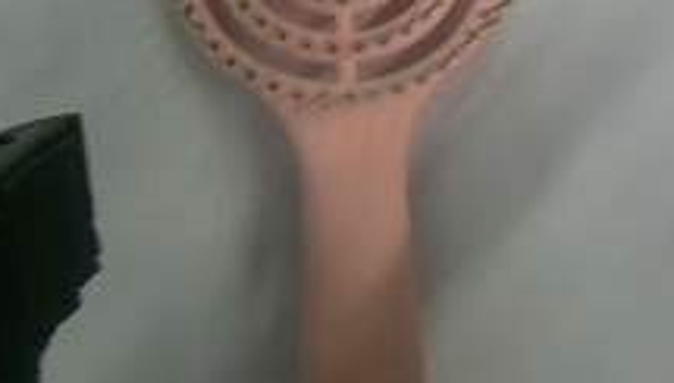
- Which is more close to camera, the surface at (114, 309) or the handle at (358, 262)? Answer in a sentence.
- Between the surface at (114, 309) and the handle at (358, 262), the one more in the foreground is the handle at (358, 262).
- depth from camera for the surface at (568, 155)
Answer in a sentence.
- The distance from the camera to the surface at (568, 155) is 153 millimetres.
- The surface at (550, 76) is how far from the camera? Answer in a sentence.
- In this image, the depth of the surface at (550, 76) is roughly 151 millimetres.
